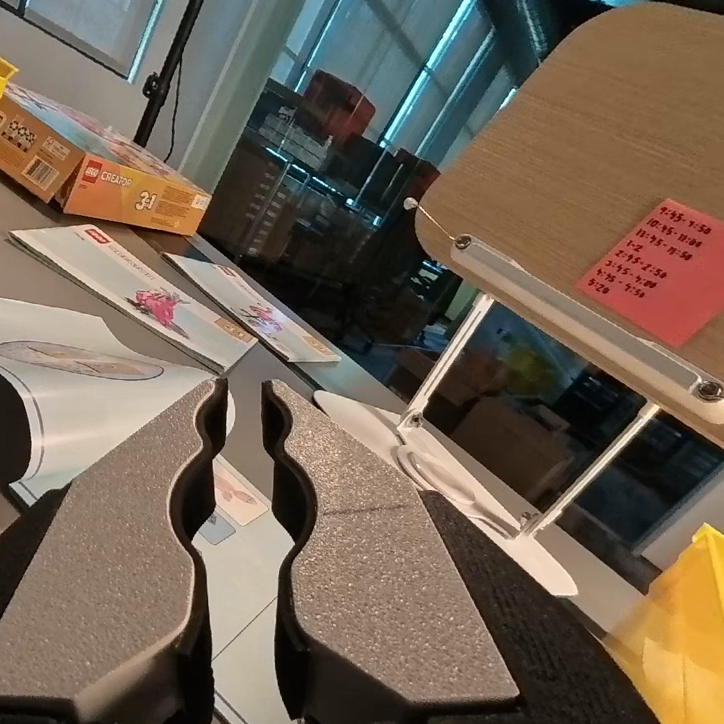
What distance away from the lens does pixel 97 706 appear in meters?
0.054

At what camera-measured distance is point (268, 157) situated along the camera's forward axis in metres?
3.916

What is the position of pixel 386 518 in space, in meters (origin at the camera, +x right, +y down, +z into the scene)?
(0.003, 0.026, 0.089)

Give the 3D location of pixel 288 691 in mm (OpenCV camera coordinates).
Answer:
(-27, 118, 183)

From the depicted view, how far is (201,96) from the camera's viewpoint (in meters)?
3.447

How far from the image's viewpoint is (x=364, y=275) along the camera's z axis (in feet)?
14.093

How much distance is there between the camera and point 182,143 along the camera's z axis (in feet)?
11.496

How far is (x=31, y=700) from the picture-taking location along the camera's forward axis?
53 mm

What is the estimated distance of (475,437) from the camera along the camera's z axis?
2911mm

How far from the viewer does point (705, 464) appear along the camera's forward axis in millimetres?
4021

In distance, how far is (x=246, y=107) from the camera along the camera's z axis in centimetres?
371.6
